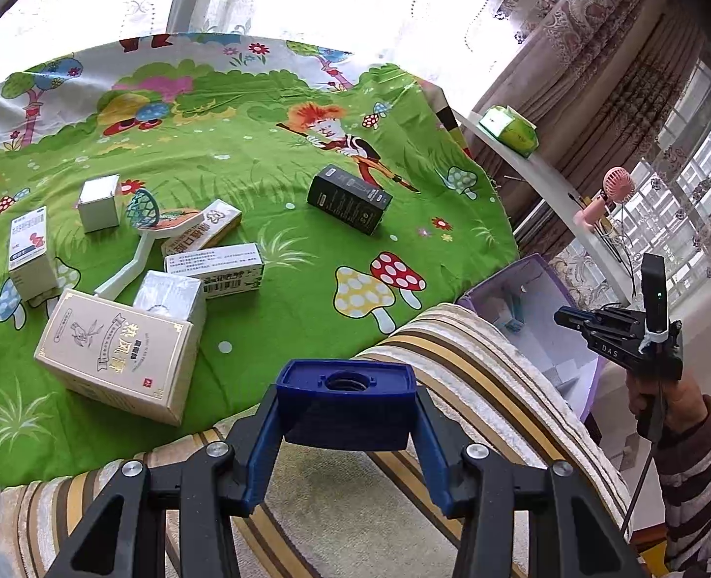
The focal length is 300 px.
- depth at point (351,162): 17.1 in
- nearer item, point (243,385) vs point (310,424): point (310,424)
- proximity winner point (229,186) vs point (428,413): point (428,413)
